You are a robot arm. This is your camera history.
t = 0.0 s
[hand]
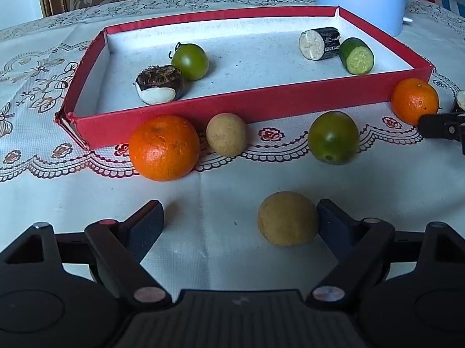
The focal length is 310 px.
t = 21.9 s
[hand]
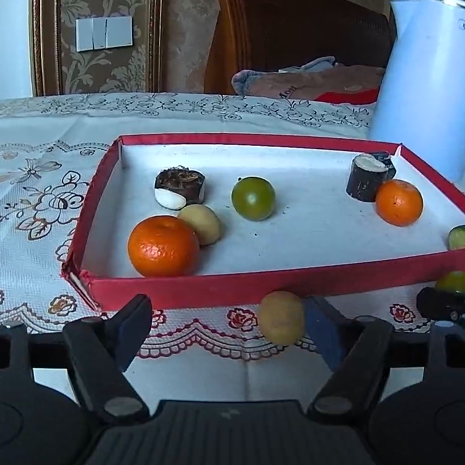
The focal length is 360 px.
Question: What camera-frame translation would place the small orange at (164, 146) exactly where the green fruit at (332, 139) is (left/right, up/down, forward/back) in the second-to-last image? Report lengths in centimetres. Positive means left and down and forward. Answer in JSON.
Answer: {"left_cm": -9.9, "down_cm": -0.4, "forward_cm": 1.3}

